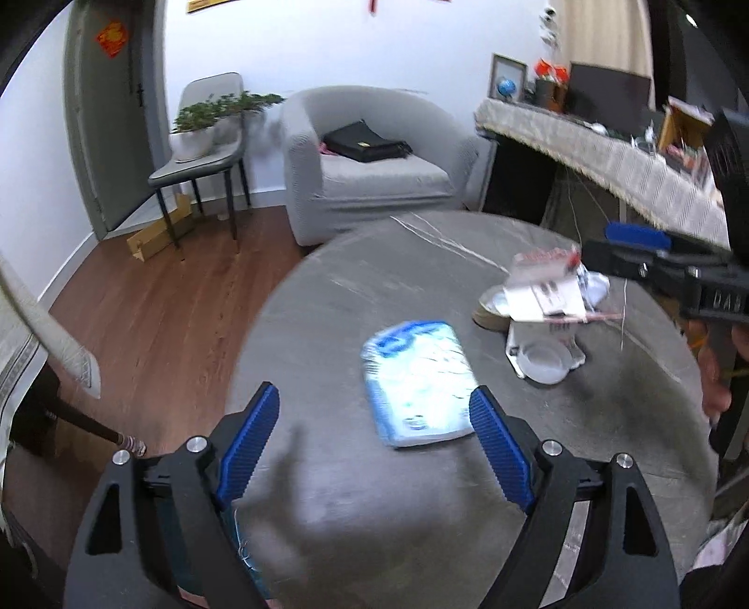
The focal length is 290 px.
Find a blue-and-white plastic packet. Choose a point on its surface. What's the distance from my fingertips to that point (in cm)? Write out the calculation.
Where the fingertips would meet: pixel (371, 385), depth: about 13.1 cm
Blue-and-white plastic packet: pixel (416, 379), depth: about 14.9 cm
Ahead = object depth - fingertip depth = 14.9 - 13.1 = 1.8 cm
Right of the fingertips: about 2.4 cm
Down from the fingertips: about 0.2 cm
Total distance = sqrt(ahead^2 + right^2 + down^2) = sqrt(1.8^2 + 2.4^2 + 0.2^2) = 3.0 cm
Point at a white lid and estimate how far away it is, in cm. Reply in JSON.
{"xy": [545, 360], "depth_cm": 16.9}
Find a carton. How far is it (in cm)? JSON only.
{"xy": [547, 290], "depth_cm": 18.7}
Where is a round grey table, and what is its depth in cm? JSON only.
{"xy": [374, 281], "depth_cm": 23.8}
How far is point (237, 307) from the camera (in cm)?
93.5
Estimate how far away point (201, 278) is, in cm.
104.8
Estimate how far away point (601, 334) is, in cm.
20.5
